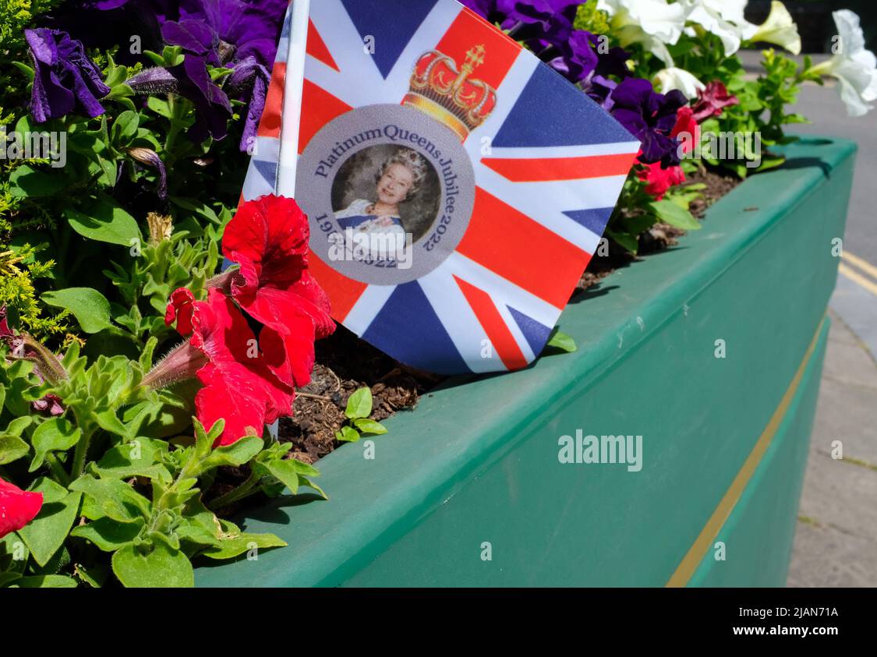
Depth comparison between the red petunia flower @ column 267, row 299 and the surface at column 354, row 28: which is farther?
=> The surface at column 354, row 28 is further away.
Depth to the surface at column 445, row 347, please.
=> It's about 25.3 inches away.
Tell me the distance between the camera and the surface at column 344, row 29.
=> It's 23.7 inches away.
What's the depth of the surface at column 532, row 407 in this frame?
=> I'd say 23.5 inches.
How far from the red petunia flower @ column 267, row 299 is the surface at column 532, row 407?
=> 5.2 inches
